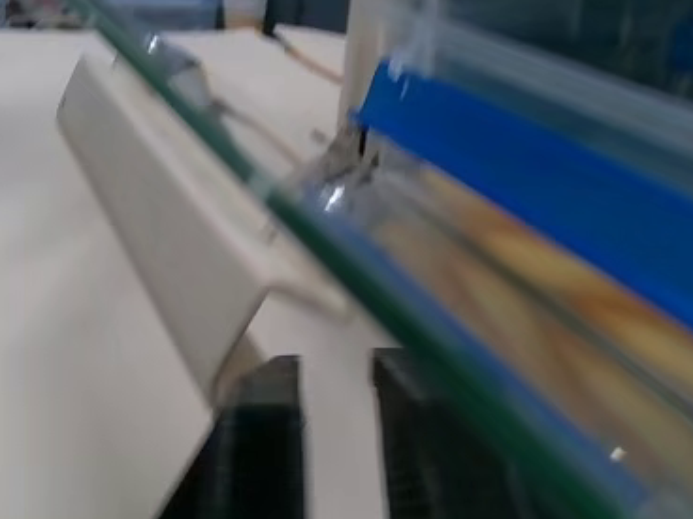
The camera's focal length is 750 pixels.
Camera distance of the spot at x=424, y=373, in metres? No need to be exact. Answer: around 0.09m
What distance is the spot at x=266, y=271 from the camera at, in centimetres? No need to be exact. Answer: around 11cm
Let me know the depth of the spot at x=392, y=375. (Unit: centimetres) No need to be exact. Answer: around 9cm
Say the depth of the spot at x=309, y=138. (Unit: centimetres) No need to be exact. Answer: around 47cm
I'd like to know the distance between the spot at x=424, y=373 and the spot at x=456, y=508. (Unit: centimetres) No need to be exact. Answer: around 2cm
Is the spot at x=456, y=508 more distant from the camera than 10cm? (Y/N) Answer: N
